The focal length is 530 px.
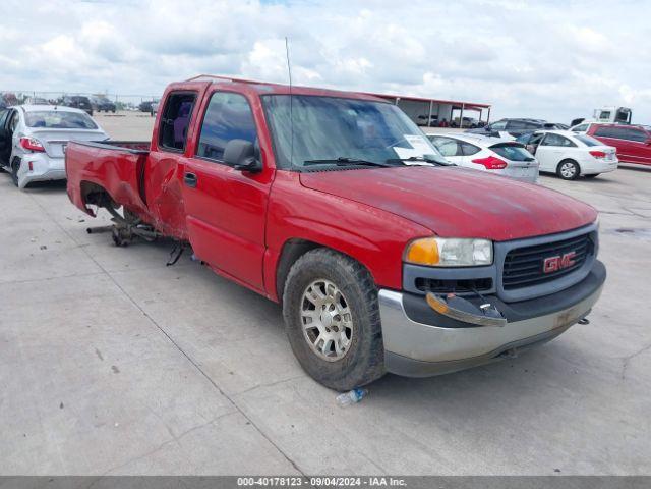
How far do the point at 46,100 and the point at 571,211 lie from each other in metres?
52.3

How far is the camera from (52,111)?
10.4m

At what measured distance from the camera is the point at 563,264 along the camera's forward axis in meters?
3.26

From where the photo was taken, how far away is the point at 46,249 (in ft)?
21.2

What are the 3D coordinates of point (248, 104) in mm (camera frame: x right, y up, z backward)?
(-582, 1060, -4027)

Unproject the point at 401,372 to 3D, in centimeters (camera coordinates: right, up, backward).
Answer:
(42, -71, -296)

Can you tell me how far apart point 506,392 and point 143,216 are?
13.7 feet

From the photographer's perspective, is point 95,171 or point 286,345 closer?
point 286,345

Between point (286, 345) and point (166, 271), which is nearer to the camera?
point (286, 345)

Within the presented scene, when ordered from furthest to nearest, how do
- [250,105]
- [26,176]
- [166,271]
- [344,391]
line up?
[26,176] > [166,271] > [250,105] > [344,391]

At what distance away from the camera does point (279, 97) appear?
405 cm

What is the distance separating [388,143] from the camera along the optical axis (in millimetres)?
4266

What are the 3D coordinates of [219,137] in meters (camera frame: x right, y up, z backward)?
(-0.86, 0.87, -4.31)

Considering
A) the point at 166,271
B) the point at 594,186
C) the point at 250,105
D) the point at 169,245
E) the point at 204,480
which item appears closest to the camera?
the point at 204,480

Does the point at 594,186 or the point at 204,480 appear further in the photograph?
the point at 594,186

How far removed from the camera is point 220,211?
4.14 meters

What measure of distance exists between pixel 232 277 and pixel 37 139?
7.21m

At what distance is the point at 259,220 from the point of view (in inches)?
147

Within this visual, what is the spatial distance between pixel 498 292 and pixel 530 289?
288mm

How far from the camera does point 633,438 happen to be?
3086 millimetres

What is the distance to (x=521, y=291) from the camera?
2992 millimetres

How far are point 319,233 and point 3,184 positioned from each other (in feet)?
33.5

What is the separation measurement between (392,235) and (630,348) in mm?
2709
